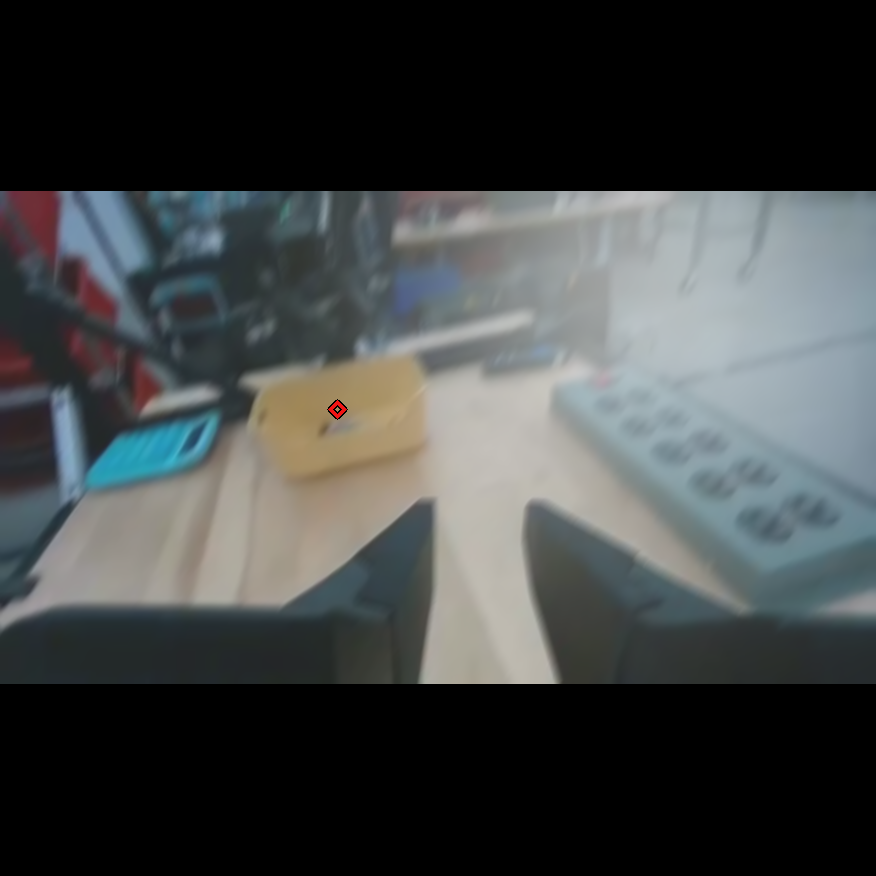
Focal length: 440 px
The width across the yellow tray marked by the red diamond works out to 19.1 centimetres.
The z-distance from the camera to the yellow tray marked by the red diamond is 60.4 centimetres.
